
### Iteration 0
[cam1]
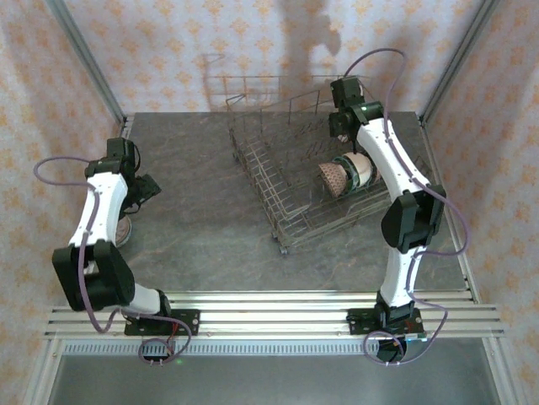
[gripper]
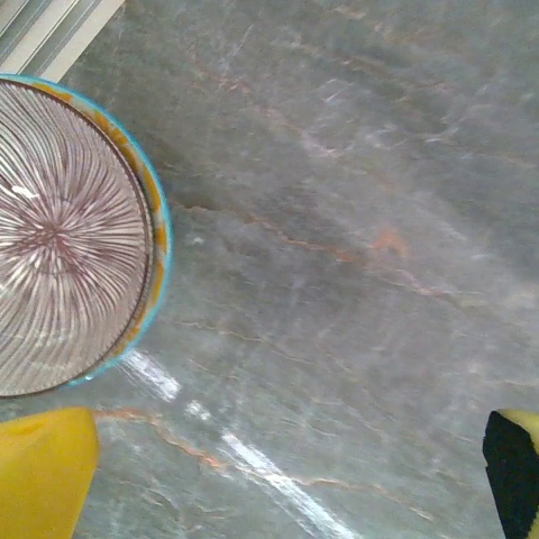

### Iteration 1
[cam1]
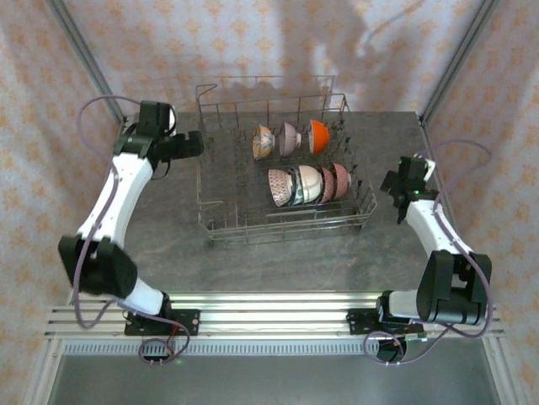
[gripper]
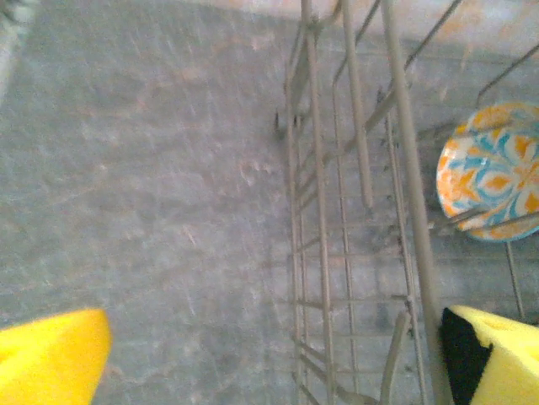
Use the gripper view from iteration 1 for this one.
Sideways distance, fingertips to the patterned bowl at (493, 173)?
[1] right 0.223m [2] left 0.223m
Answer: 1
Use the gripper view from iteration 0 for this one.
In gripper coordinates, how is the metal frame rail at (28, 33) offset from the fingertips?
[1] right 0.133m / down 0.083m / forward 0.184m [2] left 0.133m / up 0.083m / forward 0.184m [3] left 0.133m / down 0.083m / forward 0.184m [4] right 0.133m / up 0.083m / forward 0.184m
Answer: 2
